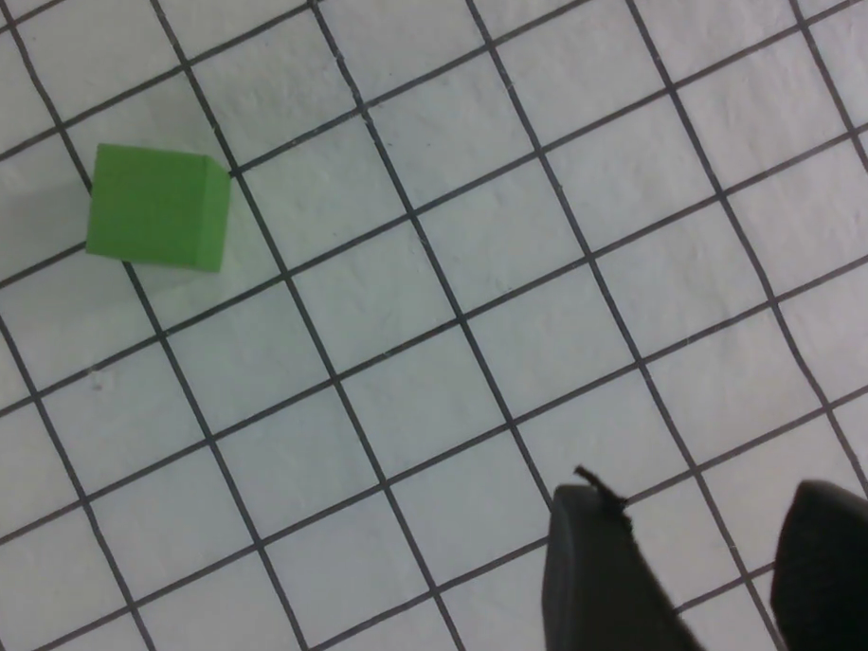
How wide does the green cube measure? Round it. 4 centimetres.
